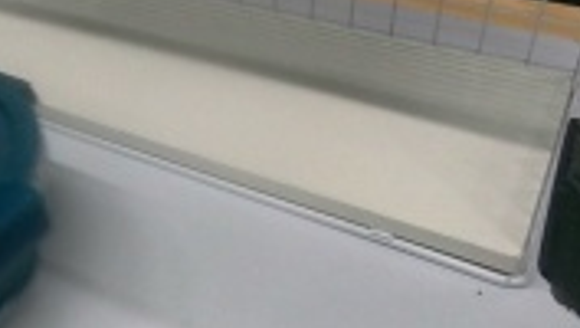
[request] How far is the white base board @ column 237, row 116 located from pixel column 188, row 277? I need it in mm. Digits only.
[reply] 101
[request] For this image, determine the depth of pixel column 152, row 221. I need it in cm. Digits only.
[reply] 32.2
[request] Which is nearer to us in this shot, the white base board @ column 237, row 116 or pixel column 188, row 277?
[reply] pixel column 188, row 277
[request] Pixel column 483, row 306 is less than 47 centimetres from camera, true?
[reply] Yes.
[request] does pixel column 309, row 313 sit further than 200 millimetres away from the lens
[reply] Yes.
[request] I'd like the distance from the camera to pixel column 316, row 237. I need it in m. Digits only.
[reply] 0.321
